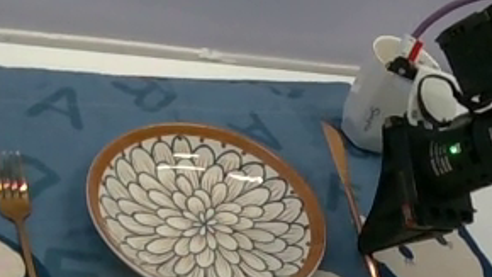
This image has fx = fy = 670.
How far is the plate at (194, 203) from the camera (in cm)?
55.8
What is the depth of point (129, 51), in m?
0.73
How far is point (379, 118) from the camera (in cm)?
71.9
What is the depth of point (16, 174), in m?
0.54
